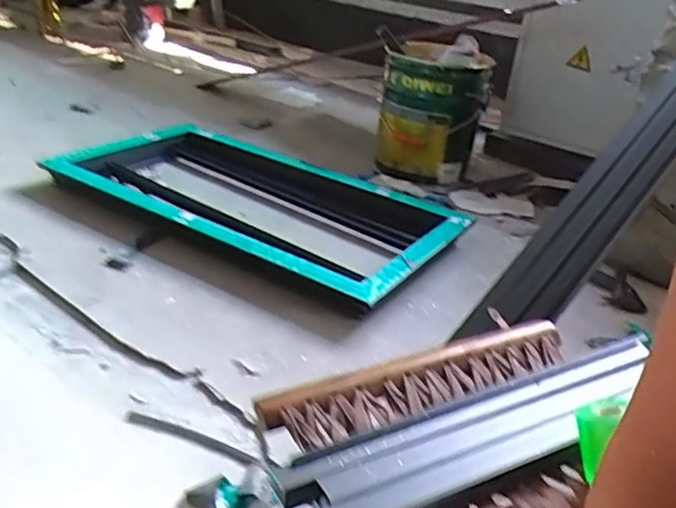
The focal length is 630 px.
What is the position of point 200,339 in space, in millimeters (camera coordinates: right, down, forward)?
(-222, 138, 1021)

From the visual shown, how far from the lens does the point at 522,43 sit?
1.796 meters

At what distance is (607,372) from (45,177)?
1.285 m

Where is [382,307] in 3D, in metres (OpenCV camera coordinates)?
(0.079, 0.095, 1.117)

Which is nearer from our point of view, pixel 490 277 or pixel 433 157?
pixel 490 277

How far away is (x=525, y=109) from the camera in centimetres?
175.1

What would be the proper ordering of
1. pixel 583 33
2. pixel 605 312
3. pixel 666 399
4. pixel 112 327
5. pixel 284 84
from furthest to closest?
pixel 284 84 → pixel 583 33 → pixel 605 312 → pixel 112 327 → pixel 666 399

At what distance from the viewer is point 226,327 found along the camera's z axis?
3.447 feet

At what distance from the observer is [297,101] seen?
7.787 feet

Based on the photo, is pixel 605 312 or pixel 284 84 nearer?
pixel 605 312

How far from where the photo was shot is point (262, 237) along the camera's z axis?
1250 mm

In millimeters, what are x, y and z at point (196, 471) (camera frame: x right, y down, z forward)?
(-175, 269, 786)

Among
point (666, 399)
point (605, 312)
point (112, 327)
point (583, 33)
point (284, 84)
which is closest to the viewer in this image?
point (666, 399)

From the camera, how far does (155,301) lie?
1.090 m

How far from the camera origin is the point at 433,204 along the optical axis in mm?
1622

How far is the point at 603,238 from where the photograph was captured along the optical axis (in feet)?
2.981

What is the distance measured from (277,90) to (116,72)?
0.633 metres

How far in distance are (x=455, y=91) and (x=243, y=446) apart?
108.9 cm

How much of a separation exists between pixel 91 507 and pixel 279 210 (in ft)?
2.747

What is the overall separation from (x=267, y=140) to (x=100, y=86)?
2.116 ft

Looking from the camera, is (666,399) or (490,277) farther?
(490,277)

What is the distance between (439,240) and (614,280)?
37.3cm

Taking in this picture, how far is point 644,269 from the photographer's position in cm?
139.8
